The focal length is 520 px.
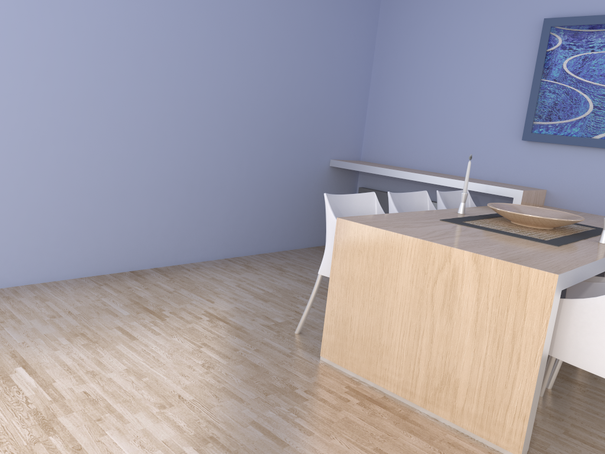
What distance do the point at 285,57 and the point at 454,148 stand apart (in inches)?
64.8

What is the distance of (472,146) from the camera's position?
4435 mm

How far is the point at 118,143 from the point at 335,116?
214cm

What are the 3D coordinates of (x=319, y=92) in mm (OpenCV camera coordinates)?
(154, -1190, 4640)

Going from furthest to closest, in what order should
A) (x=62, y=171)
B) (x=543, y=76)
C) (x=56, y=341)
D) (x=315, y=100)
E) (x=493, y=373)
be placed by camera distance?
(x=315, y=100) → (x=543, y=76) → (x=62, y=171) → (x=56, y=341) → (x=493, y=373)

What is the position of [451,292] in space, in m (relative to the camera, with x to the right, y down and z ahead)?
(0.59, 0.26, 2.07)

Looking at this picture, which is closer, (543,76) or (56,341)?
(56,341)

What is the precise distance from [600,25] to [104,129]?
3.44 m

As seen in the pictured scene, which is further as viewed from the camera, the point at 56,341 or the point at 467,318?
the point at 56,341

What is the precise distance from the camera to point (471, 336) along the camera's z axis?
203 centimetres

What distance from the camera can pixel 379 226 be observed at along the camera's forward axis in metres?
2.34

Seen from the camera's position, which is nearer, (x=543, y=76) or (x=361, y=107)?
(x=543, y=76)

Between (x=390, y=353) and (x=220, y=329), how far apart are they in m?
0.99

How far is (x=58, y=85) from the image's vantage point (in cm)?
307

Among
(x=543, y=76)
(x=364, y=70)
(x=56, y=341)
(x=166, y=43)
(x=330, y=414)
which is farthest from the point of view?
(x=364, y=70)

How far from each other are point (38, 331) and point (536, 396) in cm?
225

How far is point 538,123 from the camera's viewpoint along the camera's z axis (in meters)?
3.98

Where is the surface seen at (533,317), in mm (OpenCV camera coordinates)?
(820, 321, 1857)

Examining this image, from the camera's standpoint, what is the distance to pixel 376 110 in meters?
5.09

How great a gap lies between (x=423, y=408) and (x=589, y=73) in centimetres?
284

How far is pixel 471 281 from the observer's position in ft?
6.60

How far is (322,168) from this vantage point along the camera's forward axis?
487 cm

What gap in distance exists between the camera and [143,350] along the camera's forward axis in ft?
8.16
